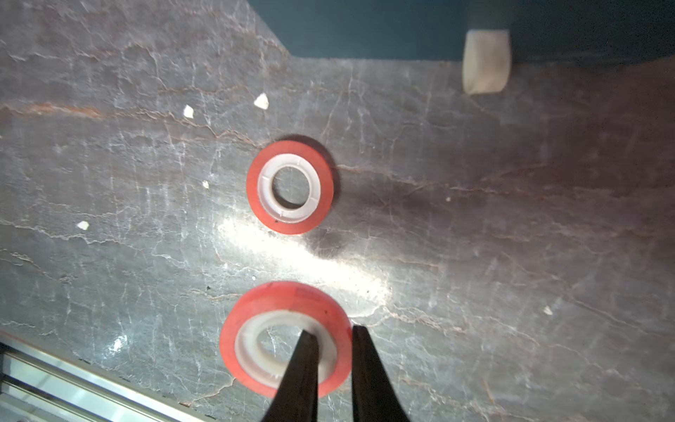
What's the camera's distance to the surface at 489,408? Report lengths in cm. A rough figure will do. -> about 17 centimeters
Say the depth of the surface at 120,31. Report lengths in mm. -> about 145 millimeters
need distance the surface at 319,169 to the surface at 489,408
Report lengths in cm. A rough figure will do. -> about 20 centimeters
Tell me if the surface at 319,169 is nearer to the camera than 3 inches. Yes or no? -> no
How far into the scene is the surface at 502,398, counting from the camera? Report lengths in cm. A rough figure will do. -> about 17 centimeters
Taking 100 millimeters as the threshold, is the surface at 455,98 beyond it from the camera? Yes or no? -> yes
